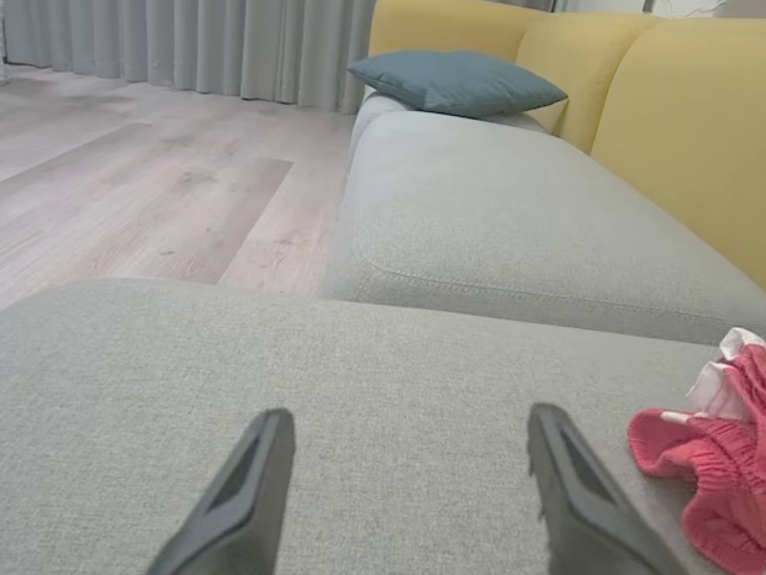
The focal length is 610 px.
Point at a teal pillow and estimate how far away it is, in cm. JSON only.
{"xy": [459, 83], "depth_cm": 160.6}
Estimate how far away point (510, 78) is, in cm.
168.8
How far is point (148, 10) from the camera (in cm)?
322.9
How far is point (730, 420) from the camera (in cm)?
27.9
